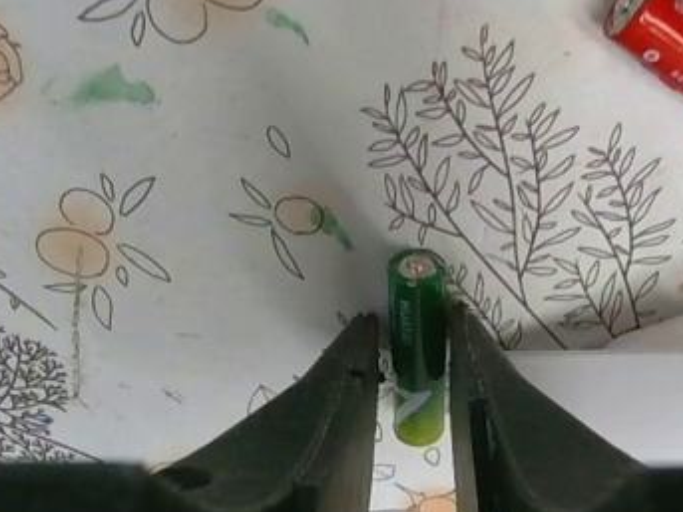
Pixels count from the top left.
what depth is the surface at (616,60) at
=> 4.5 in.
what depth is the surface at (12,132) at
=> 5.1 in.
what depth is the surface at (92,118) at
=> 5.0 in.
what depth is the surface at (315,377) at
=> 4.3 in.
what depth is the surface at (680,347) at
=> 5.3 in.
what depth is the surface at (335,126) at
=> 4.9 in.
